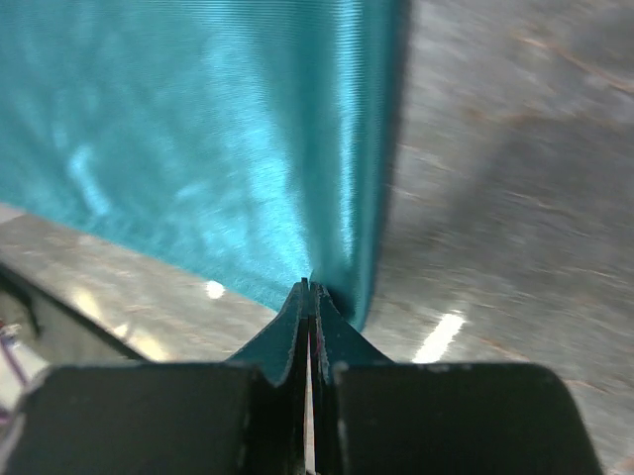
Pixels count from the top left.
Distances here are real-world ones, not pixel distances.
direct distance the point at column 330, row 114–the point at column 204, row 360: 183 mm
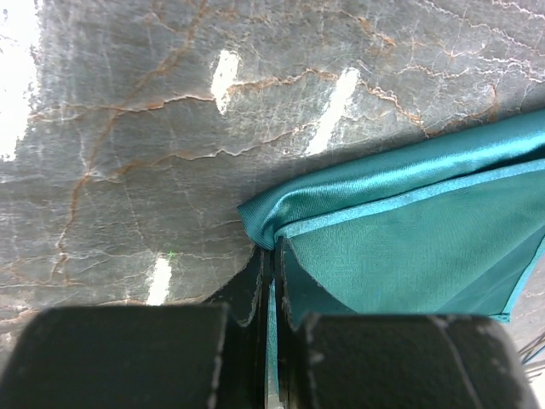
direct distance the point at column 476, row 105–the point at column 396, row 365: 157 mm
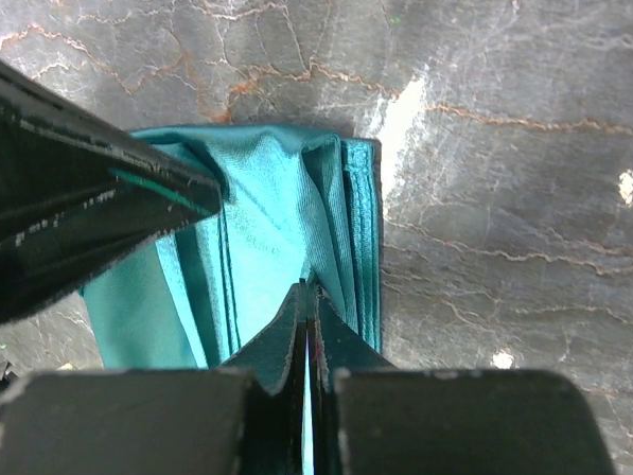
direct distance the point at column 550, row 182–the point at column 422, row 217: 35 mm
